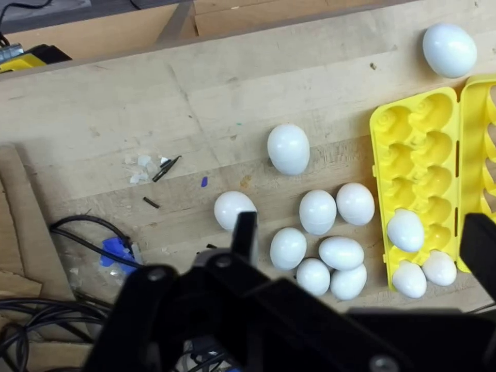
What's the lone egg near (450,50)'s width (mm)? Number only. 55
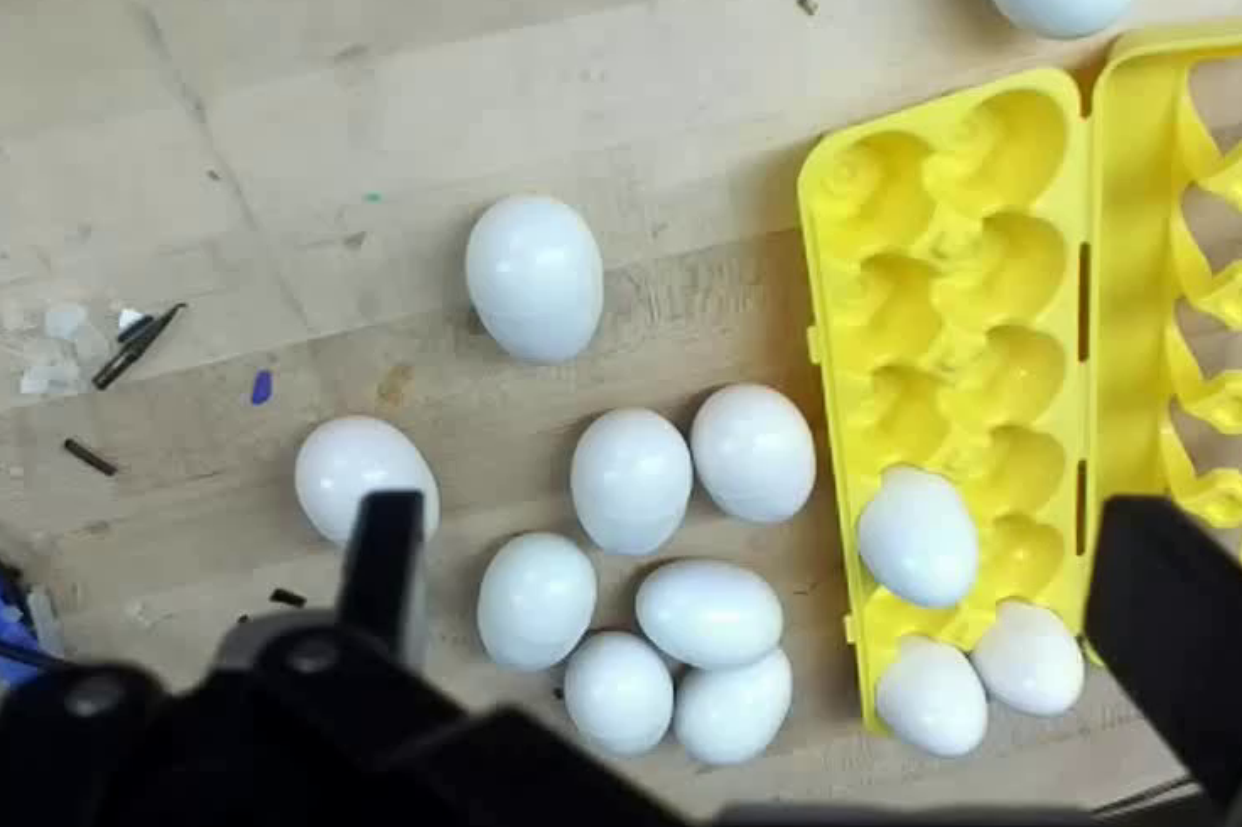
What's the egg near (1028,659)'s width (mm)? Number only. 46
